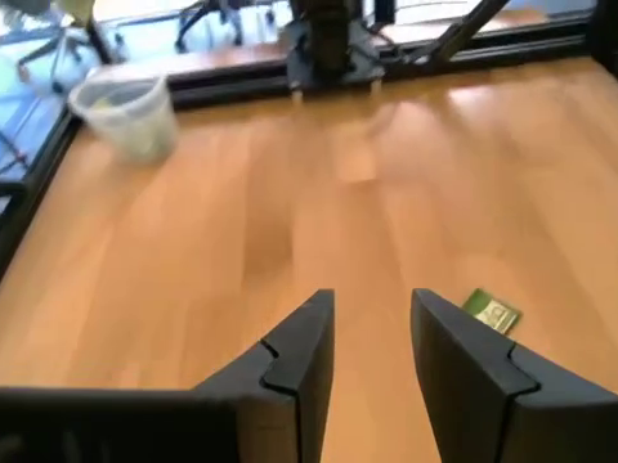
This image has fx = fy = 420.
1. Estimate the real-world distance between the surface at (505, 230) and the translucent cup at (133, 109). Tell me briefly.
approx 400 millimetres
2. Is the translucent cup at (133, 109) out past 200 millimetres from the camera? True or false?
True
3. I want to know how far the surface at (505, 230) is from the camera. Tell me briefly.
Somewhere near 378 millimetres.
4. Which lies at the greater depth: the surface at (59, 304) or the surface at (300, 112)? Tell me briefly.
Farther: the surface at (300, 112)
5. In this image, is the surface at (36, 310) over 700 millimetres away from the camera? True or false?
False
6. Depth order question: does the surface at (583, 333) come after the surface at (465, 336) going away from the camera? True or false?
True
